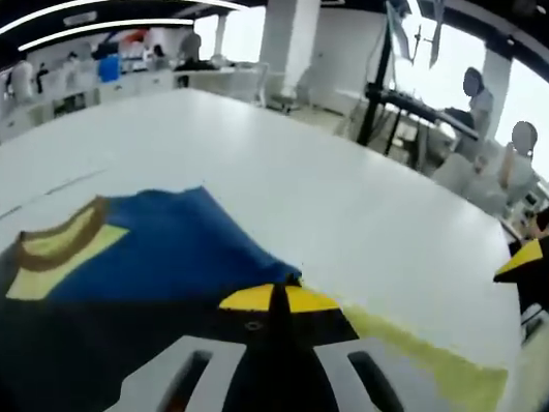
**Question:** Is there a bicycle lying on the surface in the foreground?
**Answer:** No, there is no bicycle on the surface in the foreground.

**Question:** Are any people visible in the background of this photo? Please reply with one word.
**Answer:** Yes

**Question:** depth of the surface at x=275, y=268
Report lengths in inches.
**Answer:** 6.1 inches

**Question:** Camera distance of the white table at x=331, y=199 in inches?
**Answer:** 10.3 inches

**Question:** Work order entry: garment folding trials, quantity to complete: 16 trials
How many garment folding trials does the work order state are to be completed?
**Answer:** The work order states that 16 trials are to be completed.

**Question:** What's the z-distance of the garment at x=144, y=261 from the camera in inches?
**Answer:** 5.8 inches

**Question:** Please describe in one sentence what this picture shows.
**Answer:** The picture shows a black and yellow gripper over a blue, dark and yellow garment on a large white table, with people and workstations in a bright room behind it.

